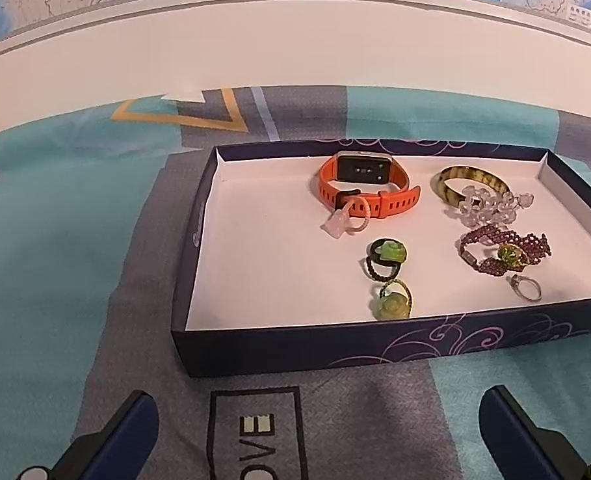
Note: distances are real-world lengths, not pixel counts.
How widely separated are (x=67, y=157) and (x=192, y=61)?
0.565 ft

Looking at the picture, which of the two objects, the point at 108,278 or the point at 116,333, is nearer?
the point at 116,333

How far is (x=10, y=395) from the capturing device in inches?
6.21

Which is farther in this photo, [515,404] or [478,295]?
[478,295]

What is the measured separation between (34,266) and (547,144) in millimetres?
518

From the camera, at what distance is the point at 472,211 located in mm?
256

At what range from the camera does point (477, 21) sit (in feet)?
1.116

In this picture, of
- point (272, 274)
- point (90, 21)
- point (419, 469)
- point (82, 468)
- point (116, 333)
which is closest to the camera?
point (82, 468)

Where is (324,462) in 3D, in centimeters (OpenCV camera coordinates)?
(1.0, 8.7, 13.9)

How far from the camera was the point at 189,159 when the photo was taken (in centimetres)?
34.5

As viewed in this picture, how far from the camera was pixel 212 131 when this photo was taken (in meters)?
0.394

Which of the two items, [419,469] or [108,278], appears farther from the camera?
[108,278]

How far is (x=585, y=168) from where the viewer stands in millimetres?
332

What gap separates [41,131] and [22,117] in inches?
2.02

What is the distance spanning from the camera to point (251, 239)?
0.820ft

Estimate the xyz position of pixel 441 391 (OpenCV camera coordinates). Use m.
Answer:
(0.066, 0.068, 0.163)

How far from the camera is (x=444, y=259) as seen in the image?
232 mm

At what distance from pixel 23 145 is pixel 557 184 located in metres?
0.553

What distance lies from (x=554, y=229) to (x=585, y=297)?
7.4 cm

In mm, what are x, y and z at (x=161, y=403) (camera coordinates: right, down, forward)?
(-61, 71, 161)

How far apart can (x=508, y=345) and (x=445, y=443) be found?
0.215ft

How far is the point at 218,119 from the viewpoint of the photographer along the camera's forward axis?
38.7 cm

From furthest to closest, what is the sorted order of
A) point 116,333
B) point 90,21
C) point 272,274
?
point 90,21 > point 272,274 > point 116,333
